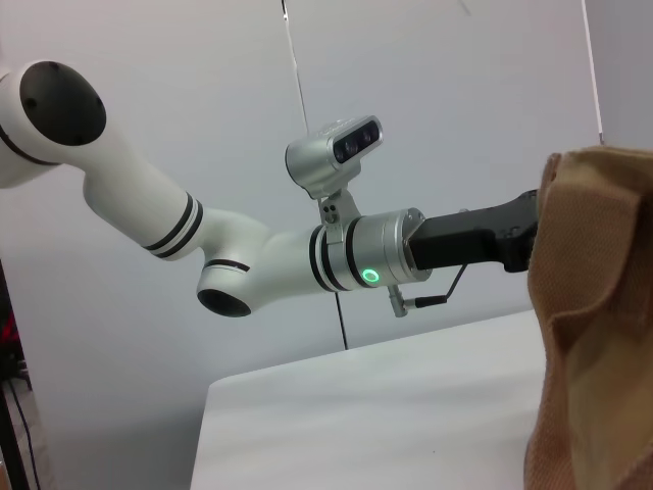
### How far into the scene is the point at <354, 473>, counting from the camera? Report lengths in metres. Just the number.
0.488

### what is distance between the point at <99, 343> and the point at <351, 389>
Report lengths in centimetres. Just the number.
34.4

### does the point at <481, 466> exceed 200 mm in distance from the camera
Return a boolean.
true

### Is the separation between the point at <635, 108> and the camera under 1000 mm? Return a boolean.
true

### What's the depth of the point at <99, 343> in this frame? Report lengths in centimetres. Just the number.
80.0

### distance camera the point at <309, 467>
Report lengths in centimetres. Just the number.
51.1

